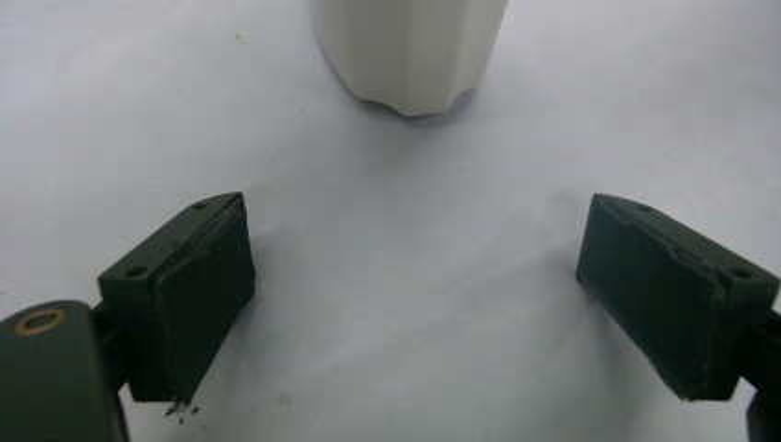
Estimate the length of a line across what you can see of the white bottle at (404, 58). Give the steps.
Actual span ≈ 4.7 cm
Endpoints: (328, 58), (489, 58)
Span in pixels = 489 - 328 = 161 px
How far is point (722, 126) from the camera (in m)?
0.123
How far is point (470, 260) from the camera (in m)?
0.104
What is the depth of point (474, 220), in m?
0.108
